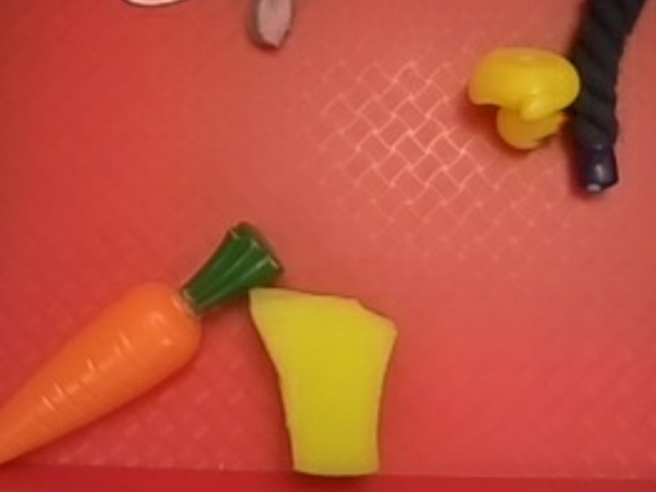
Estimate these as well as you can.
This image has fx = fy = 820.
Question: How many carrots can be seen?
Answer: Just one

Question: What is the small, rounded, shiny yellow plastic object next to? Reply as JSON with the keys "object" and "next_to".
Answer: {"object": "small rounded yellow plastic object", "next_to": "dark twisted handle"}

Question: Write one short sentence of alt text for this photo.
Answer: A toy carrot, a flat yellow piece and a few other small objects lie on a red surface with a woven pattern.

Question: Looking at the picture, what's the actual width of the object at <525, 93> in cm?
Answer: ~3.0 centimeters

